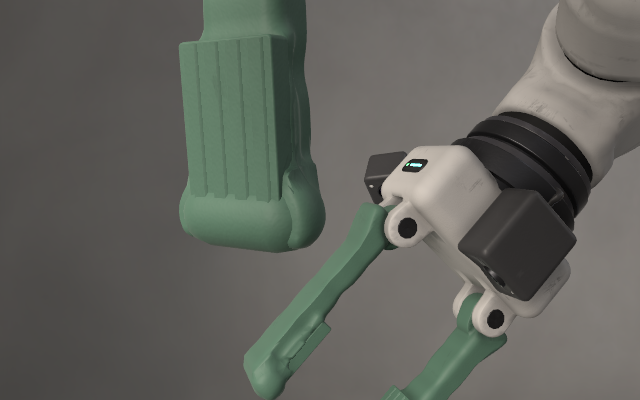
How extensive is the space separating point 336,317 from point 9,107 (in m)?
0.654

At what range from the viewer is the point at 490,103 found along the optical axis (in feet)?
3.774

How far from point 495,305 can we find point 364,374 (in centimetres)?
83.8

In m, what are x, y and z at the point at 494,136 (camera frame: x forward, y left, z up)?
(0.258, -0.079, 0.029)

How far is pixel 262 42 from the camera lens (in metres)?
0.099

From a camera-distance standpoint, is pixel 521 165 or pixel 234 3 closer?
pixel 234 3

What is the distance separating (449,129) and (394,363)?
0.466 meters

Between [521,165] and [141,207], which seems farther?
[141,207]

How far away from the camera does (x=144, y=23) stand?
0.965 metres

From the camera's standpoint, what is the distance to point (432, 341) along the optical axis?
1096 mm

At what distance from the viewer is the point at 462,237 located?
0.243 meters

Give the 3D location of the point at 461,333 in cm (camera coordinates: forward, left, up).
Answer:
(27.4, -6.8, -6.4)

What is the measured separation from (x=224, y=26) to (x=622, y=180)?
1.317 metres

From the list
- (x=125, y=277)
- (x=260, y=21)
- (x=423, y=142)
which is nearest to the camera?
(x=260, y=21)

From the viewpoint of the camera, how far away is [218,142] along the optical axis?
0.352 feet

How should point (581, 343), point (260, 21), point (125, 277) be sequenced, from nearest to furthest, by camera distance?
1. point (260, 21)
2. point (125, 277)
3. point (581, 343)

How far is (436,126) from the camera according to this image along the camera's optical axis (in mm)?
1114

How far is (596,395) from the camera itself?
119.9 cm

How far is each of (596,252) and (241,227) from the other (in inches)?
49.77

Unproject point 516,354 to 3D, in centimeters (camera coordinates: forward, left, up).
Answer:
(114.7, -39.8, -31.3)

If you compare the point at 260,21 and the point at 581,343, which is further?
the point at 581,343

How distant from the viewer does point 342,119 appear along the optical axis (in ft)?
3.476

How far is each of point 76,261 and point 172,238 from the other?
0.155 m
